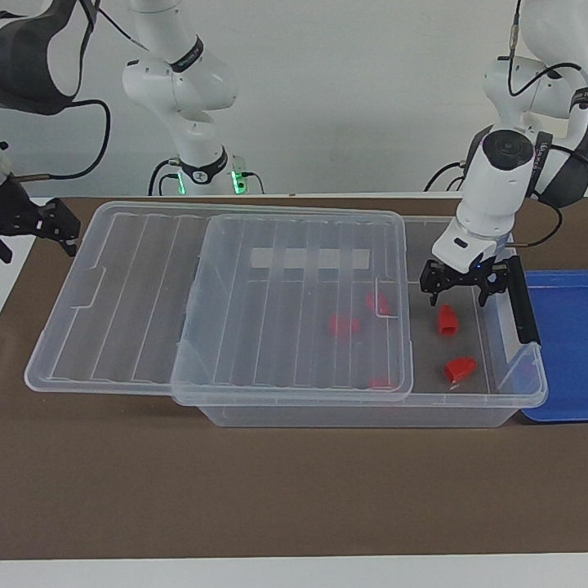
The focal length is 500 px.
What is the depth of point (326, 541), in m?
0.794
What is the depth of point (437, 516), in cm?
82.2
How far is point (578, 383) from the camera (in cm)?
96.1
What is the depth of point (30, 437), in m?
0.883
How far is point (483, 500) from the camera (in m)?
0.838
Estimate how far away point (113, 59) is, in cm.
156.6
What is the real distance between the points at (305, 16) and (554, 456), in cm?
136.7
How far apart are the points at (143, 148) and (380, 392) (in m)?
1.534
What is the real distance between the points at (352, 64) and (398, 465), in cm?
128.6
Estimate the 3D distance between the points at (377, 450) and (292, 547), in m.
0.207
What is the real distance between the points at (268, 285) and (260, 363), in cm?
15.1
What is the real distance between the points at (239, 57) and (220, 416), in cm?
119.5
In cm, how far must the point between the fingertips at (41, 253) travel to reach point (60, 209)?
11.6
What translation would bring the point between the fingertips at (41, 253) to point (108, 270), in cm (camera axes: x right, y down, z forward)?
3.5, 1.9, 12.7
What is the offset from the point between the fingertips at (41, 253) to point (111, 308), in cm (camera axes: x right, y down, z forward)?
6.3, 8.4, 8.4
